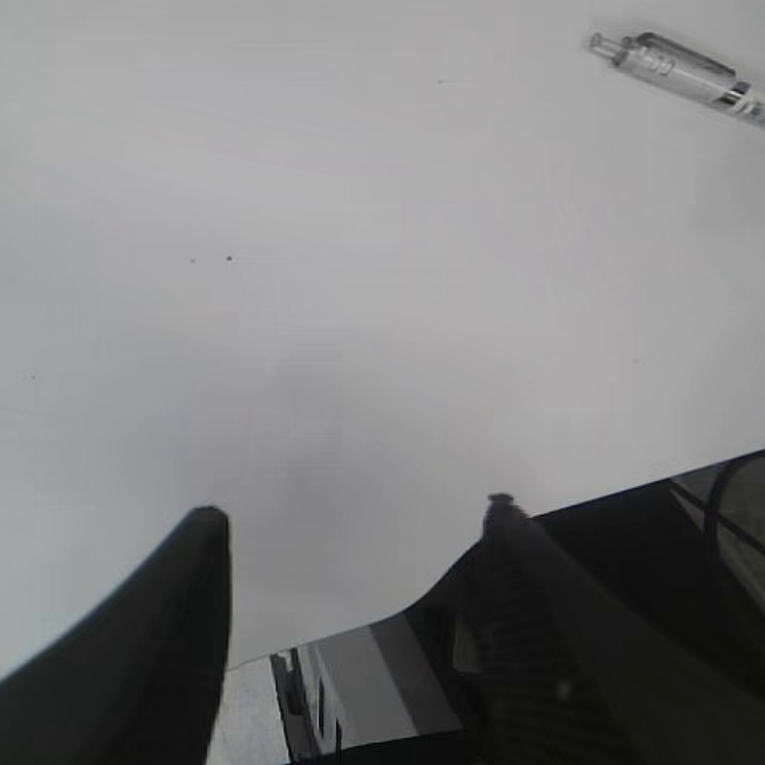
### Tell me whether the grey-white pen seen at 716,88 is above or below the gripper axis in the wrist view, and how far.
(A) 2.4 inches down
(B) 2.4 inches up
B

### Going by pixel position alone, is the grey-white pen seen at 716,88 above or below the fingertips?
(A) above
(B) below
A

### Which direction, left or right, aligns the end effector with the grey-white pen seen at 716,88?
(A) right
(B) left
A

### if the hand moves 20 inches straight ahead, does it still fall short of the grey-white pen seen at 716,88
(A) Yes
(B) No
B

